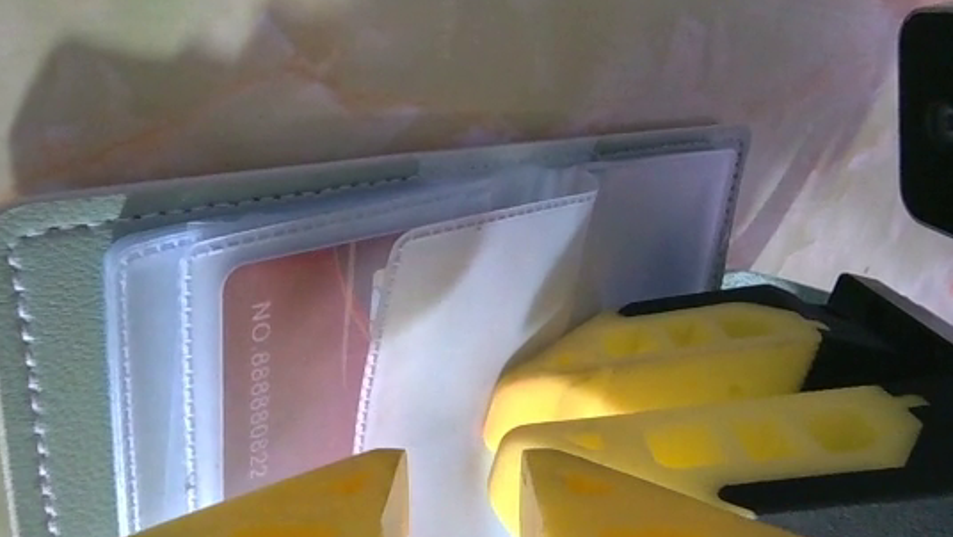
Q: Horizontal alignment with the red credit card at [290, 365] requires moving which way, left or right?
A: left
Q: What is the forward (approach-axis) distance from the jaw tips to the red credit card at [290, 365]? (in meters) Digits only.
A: 0.008
